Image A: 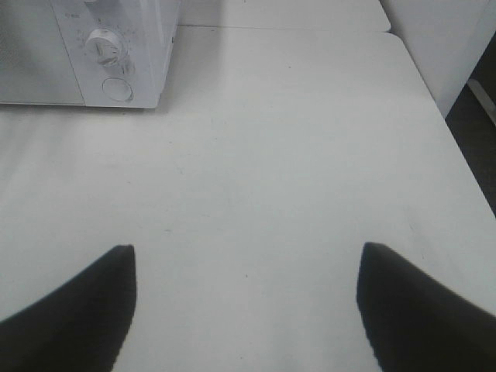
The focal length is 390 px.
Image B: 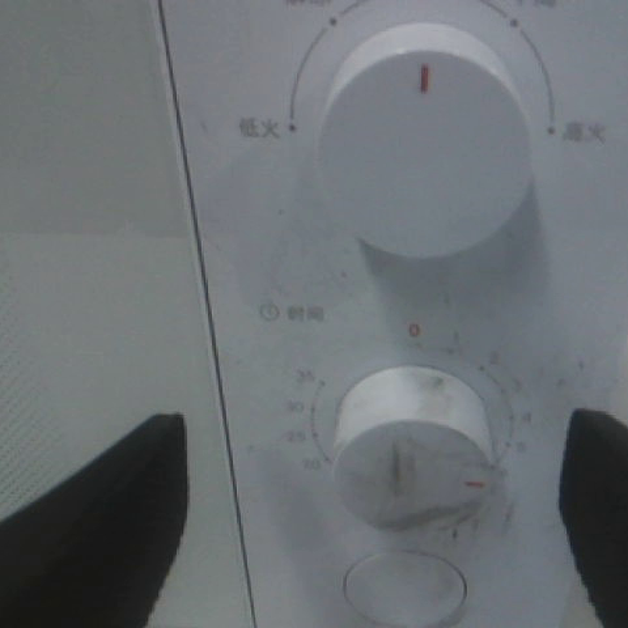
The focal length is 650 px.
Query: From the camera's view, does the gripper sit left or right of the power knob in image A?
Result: right
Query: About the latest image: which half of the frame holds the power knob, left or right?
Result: right
